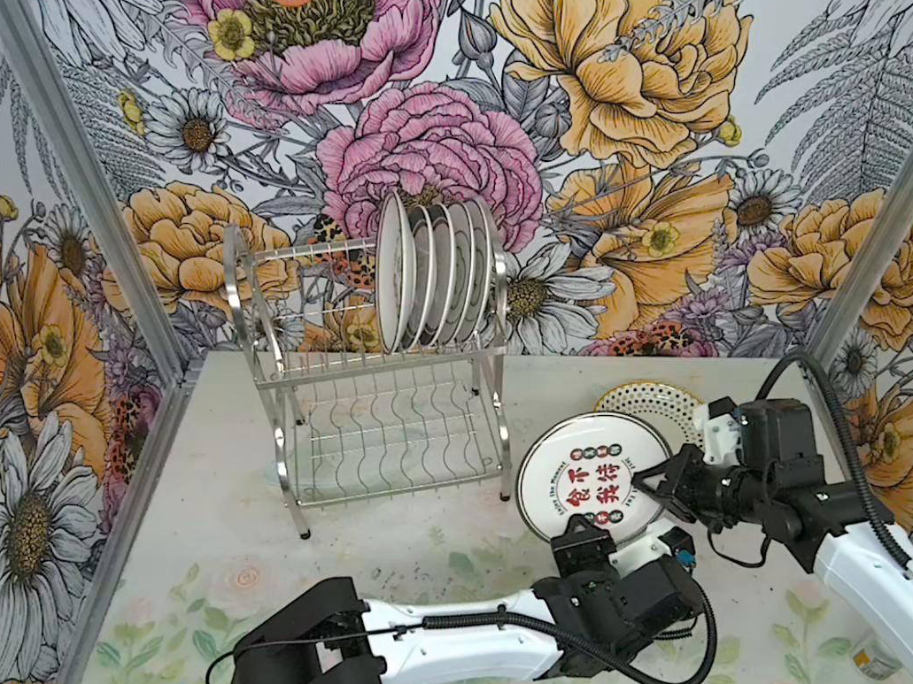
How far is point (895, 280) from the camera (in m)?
1.06
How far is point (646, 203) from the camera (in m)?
1.04
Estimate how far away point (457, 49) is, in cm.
87.1
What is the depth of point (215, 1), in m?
0.82
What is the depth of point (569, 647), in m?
0.57
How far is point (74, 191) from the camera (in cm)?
95.9
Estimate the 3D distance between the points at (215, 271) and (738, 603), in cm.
96.8
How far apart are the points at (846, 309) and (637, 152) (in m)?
0.49
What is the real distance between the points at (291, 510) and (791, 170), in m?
0.88
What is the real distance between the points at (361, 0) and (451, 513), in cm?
69.6
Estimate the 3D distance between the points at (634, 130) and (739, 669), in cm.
75.0
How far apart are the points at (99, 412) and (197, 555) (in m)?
0.27
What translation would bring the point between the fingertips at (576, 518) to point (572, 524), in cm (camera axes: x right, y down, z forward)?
-0.8, 0.5, -1.8
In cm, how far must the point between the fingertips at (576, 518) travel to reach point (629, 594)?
20.9
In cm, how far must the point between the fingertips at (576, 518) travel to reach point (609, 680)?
23.0
